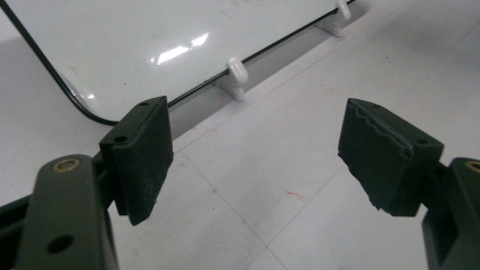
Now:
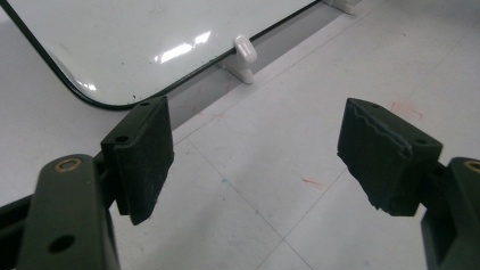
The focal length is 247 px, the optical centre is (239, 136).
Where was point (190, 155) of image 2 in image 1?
[184, 167]
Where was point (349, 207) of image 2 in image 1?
[328, 218]
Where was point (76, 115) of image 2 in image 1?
[79, 127]
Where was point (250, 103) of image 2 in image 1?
[241, 119]
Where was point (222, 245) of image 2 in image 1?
[210, 251]
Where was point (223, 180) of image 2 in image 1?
[213, 191]
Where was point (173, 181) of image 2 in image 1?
[167, 191]
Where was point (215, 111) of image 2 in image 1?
[208, 126]
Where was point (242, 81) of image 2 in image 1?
[235, 98]
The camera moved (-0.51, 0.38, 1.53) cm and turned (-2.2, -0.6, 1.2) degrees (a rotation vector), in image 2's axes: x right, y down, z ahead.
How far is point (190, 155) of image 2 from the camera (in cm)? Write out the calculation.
In image 1: (184, 167)
Lens distortion: small
Without the rotation = (184, 167) rotated by (2.2, 0.6, -1.2) degrees = (187, 158)
Parallax in x = 187 - 190 = -3 px, too small to triangulate
Estimated depth: about 16.7 cm
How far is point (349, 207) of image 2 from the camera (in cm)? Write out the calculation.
In image 1: (328, 218)
Lens distortion: small
Without the rotation = (328, 218) rotated by (2.2, 0.6, -1.2) degrees = (331, 206)
Parallax in x = 331 - 349 = -18 px
Pixels from centre = 331 - 239 = 92 px
Depth = (focal length * move right - pixels from centre * move ahead) / parallax = (247 * (-0.51) - 92 * 1.53) / (-18) = (-125.97 - 140.76) / (-18) = -266.73 / (-18) = 14.8 cm
